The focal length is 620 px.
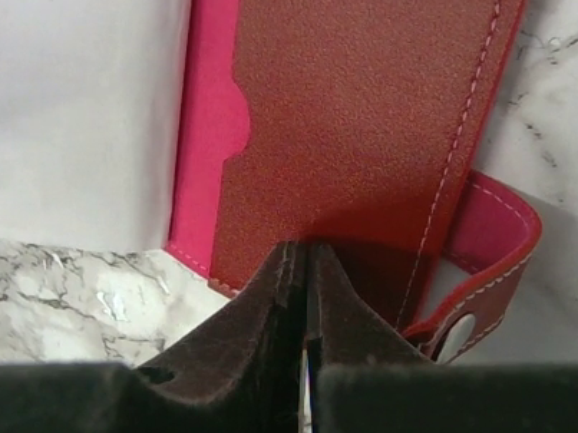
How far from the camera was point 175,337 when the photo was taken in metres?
0.206

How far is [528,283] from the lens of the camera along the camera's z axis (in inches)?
4.92

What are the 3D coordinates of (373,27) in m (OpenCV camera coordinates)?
(0.017, -0.037, 0.120)

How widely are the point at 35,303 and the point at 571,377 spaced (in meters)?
0.249

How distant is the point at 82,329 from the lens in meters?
0.238

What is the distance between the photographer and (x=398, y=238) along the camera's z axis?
13.4cm

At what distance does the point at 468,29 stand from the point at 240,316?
6.5cm

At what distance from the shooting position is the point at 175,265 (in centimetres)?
19.2

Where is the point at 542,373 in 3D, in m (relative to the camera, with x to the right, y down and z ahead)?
(0.014, 0.009, 0.033)

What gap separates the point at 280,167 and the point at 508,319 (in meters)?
0.061

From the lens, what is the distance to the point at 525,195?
0.388 feet

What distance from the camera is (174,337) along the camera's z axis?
0.676 feet

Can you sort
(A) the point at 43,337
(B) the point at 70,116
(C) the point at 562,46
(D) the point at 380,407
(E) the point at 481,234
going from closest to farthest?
(D) the point at 380,407 → (C) the point at 562,46 → (E) the point at 481,234 → (B) the point at 70,116 → (A) the point at 43,337

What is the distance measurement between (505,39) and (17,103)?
11.3 centimetres

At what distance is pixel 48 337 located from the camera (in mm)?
257

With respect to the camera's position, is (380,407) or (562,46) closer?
(380,407)

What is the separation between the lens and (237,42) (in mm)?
141

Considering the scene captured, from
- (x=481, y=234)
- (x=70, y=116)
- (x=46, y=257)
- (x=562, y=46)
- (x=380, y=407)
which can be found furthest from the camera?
(x=46, y=257)

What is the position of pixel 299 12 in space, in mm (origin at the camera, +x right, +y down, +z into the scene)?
(2, -43, 129)

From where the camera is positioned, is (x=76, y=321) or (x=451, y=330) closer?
(x=451, y=330)

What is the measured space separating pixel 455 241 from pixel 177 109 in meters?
0.076

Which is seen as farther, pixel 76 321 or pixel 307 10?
pixel 76 321

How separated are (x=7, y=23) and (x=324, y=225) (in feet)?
0.281
